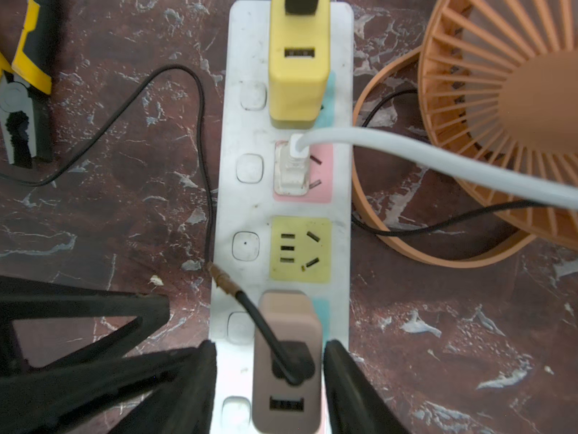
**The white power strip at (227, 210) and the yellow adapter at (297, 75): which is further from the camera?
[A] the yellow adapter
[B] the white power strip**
B

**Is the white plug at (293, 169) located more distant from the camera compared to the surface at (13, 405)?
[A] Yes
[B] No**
A

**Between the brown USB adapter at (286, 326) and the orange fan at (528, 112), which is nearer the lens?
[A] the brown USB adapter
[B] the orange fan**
A

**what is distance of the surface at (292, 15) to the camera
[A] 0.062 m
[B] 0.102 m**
B

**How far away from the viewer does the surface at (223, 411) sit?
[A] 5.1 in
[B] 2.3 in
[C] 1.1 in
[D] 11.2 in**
A

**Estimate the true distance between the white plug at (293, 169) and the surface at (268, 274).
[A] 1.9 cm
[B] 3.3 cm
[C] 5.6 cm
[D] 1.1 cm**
C

